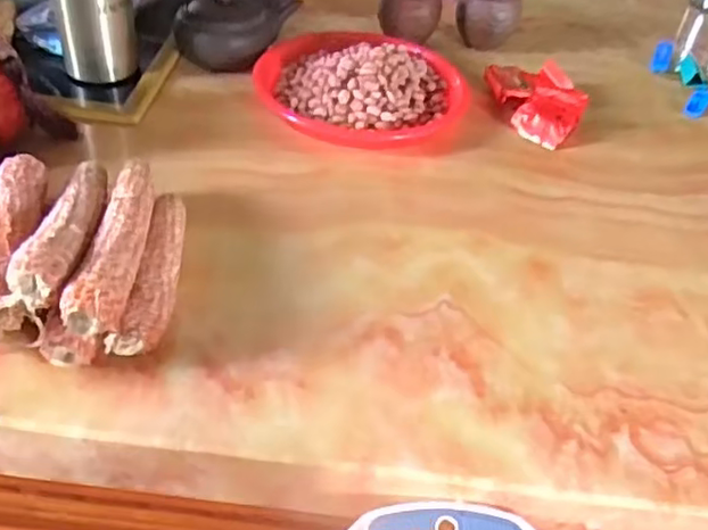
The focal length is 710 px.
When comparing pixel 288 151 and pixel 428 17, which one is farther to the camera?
pixel 428 17

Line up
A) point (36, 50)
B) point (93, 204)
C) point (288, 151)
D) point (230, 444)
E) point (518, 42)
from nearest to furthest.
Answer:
point (230, 444) < point (93, 204) < point (288, 151) < point (36, 50) < point (518, 42)

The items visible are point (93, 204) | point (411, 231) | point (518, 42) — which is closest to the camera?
point (93, 204)

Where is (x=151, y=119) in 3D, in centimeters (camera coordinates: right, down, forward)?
(-17.9, -12.9, 63.3)

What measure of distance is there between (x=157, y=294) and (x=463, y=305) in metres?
0.205

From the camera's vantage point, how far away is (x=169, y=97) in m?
0.663

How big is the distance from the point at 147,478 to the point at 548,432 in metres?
0.239

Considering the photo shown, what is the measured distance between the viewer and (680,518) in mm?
399

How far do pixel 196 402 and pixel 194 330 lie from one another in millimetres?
54

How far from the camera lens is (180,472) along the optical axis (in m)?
0.417

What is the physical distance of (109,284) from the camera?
409 mm

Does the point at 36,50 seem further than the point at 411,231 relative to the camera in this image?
Yes

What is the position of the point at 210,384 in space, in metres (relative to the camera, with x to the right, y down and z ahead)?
(-0.087, 0.073, 0.432)

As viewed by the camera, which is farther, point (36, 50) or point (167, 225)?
point (36, 50)

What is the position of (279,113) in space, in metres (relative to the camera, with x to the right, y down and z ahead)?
(-0.067, -0.137, 0.646)

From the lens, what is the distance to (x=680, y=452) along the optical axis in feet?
1.373

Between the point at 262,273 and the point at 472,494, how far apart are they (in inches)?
8.13

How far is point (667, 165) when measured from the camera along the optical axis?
2.111 feet

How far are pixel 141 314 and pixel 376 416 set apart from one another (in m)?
0.152

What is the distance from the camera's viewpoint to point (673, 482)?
40.3cm

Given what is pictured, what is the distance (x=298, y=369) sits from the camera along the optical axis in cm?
44.4

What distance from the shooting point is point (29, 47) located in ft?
2.365

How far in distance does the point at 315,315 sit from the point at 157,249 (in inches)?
4.44
